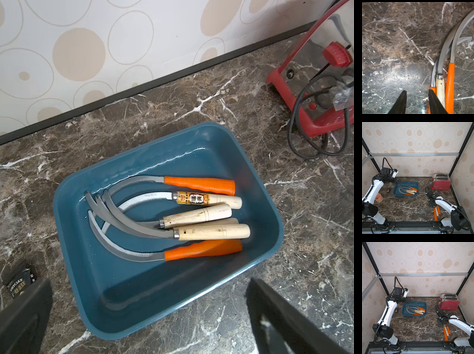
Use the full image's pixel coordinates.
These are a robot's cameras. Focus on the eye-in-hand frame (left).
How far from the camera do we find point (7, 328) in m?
0.06

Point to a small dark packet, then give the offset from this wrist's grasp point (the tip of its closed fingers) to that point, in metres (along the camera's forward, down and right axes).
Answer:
[19,281], offset (0.208, 0.117, -0.255)

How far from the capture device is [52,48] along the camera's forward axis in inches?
13.01

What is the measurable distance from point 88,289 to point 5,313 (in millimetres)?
290

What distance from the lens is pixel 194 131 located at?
398 millimetres

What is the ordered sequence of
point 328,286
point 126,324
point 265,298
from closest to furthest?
point 265,298 < point 126,324 < point 328,286

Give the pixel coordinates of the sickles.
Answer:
(175, 220)

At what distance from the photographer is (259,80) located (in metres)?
0.55

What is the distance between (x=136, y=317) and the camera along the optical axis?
294mm

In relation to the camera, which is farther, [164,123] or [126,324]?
[164,123]

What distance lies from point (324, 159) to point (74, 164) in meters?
0.56

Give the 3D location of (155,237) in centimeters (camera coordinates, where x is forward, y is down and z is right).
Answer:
(37.7, 10.9, -4.5)

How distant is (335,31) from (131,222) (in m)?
0.51

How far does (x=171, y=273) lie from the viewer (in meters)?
0.36

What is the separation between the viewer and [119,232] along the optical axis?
36.9 centimetres

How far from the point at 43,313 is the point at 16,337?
0.02m

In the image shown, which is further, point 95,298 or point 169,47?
point 169,47

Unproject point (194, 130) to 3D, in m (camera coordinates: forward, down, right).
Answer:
(0.394, -0.084, 0.031)

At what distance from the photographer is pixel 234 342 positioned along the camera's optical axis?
1.176 ft
